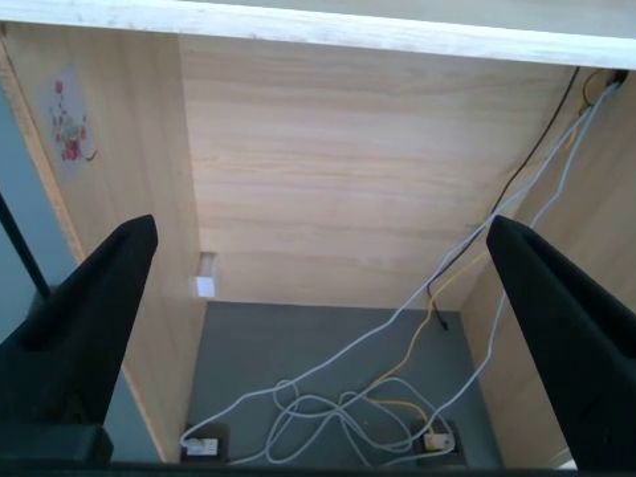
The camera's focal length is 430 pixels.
Q1. Who is nearer to the camera, pixel (584, 126) or pixel (376, 326)?
1) pixel (584, 126)
2) pixel (376, 326)
A1. 1

Q2. Which of these is closer to the viewer: pixel (432, 207) or pixel (475, 361)?
1) pixel (432, 207)
2) pixel (475, 361)
A2. 1

Q3. Judging from the image, how far is pixel (36, 125) from pixel (475, 361)?
1) 47 inches
2) 30 inches
A3. 1

Q4. Which is further into the scene, pixel (36, 125) or pixel (247, 414)?
1) pixel (247, 414)
2) pixel (36, 125)
A4. 1

